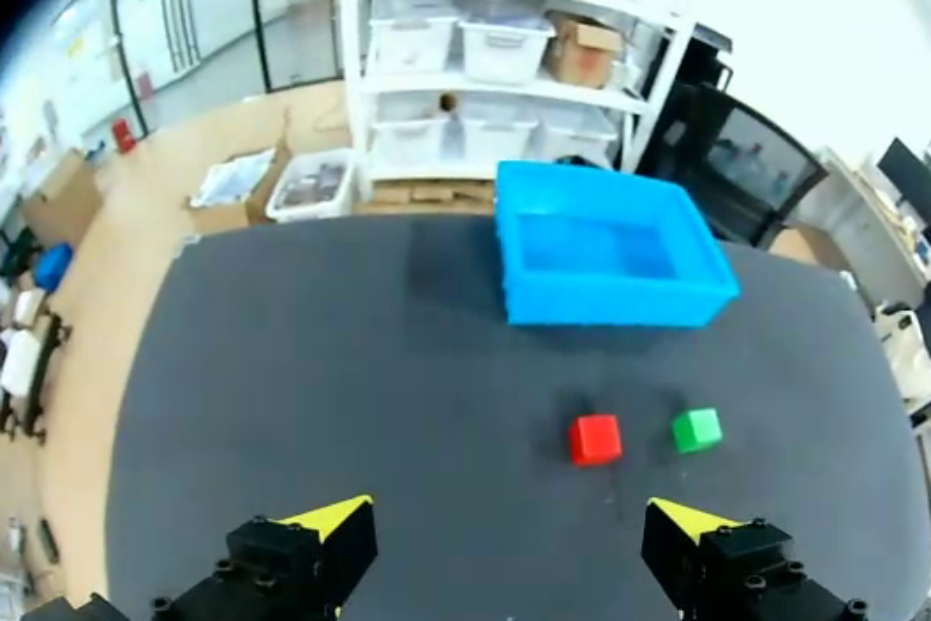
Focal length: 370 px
Query: Could you tell me whether the red cube would fit into a gap 5.9cm wide?
a) No
b) Yes
Result: b)
Query: How far from the red cube at pixel (595, 440) is the box at pixel (618, 306)?
a) 12.6cm
b) 7.4cm
Result: a)
Query: How far is the red cube from me, looking through this camera?
a) 44.8cm
b) 26.6cm
Result: b)
